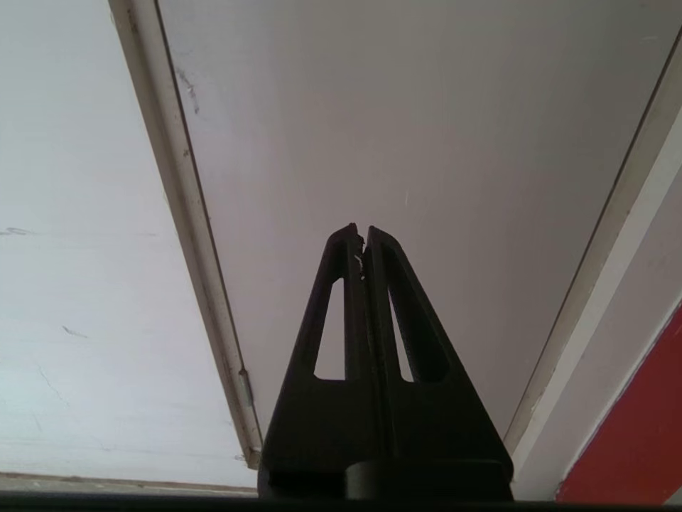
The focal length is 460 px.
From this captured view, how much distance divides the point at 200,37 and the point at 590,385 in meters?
0.741

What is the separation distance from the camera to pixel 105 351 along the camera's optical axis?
2.495ft

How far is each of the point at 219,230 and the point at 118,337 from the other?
0.918ft

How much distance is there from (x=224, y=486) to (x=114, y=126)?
0.875 m

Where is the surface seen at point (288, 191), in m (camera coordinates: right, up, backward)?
(-0.065, 0.081, -0.581)

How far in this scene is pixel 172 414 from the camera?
873 millimetres

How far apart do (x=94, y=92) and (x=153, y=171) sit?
0.331ft

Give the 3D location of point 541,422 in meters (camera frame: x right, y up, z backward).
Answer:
(0.358, -0.298, -0.837)

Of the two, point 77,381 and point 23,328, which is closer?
point 23,328

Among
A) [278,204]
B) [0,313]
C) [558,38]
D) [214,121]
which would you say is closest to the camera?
[558,38]

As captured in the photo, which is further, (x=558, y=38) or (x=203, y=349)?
(x=203, y=349)

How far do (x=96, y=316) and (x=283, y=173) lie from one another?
0.392m

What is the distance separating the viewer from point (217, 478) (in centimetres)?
103.6

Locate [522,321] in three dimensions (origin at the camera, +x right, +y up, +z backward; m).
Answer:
(0.273, -0.099, -0.709)

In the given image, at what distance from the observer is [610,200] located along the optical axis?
0.573 metres

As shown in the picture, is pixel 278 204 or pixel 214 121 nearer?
pixel 214 121

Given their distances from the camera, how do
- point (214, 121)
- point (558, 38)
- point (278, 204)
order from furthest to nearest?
point (278, 204) → point (214, 121) → point (558, 38)

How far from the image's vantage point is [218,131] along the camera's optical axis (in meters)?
0.535

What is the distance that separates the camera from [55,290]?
0.672 m

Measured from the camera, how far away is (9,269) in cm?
64.8

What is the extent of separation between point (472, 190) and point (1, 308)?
729mm

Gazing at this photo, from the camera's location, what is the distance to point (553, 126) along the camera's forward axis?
51.6 centimetres

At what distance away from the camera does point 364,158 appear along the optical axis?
1.802 ft
